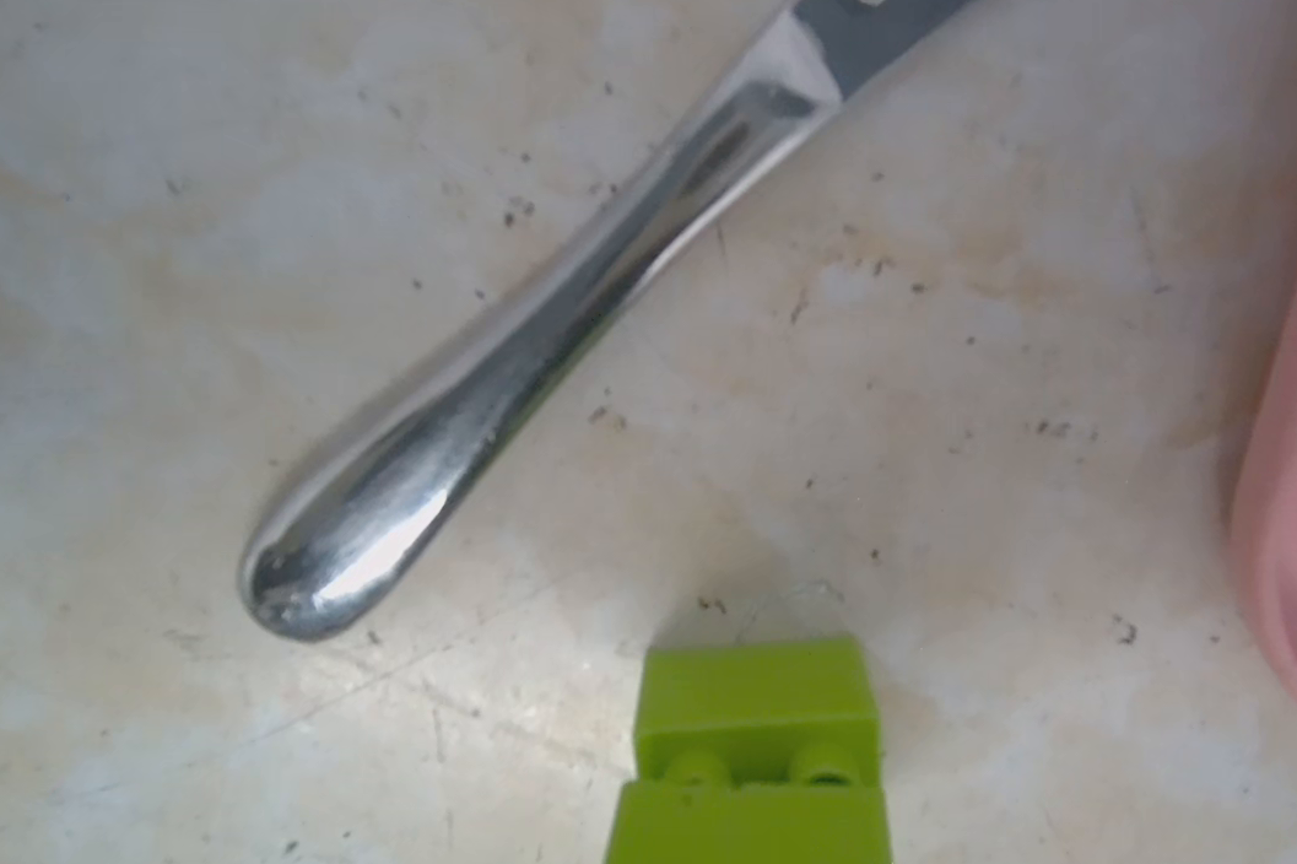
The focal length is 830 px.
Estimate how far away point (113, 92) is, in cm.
9.9
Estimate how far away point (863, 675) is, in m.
0.115
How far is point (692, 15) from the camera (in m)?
0.098
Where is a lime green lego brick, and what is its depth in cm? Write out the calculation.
Position in the image: (758, 703)
Edge pixels: (638, 712), (876, 712)
Size in the image = 876 - 638 = 238 px
Physical size ≈ 3.1 cm
Depth = focal length · physical size / size in the image = 830 · 3.1 / 238 = 10.8 cm
